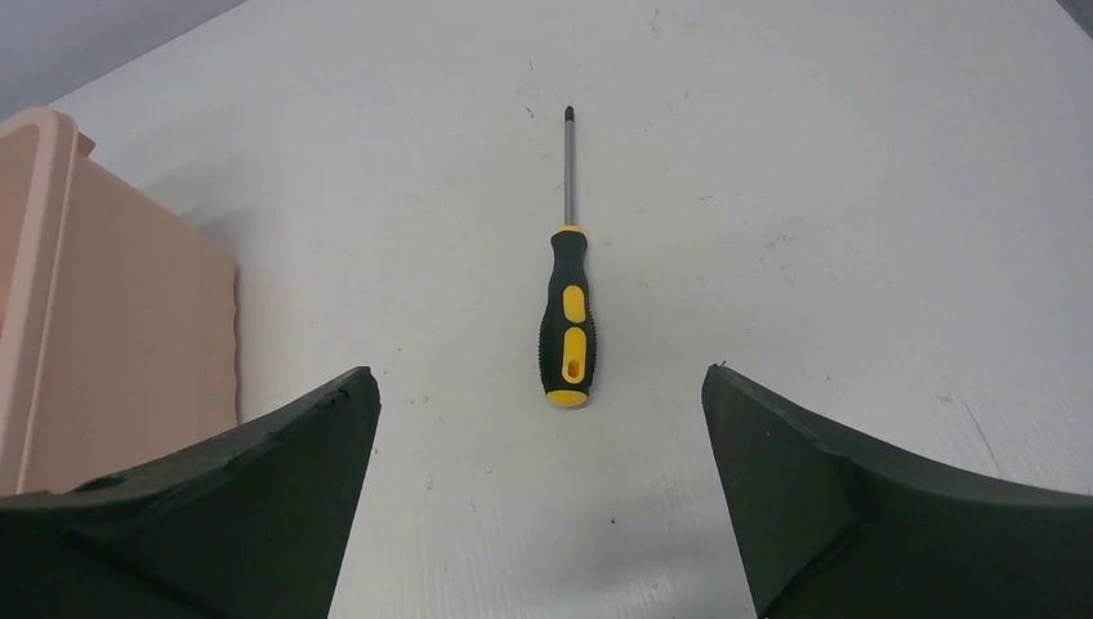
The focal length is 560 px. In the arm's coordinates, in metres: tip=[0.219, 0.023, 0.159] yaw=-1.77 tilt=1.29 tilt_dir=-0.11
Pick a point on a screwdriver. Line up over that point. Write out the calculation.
Screwdriver: pixel (567, 329)
Where the gripper would land: (634, 456)
Error right in the image ≈ -0.027 m
Error up in the image ≈ 0.062 m
Image right, in the arm's axes = (cos(yaw), sin(yaw)) = (cos(-1.77), sin(-1.77)) = (-0.198, -0.980)
Image up, in the arm's axes = (-sin(yaw), cos(yaw)) = (0.980, -0.198)
Move = error right × image right + error up × image up = -0.027 × (-0.198, -0.980) + 0.062 × (0.980, -0.198) = (0.066, 0.014) m
Target = tip + move = (0.219, 0.023) + (0.066, 0.014) = (0.285, 0.037) m
Distance to move = √(0.066² + 0.014²) = 0.067 m
Lined up before the move (within 0.02 m)? 0.067 ≥ 0.02, so no
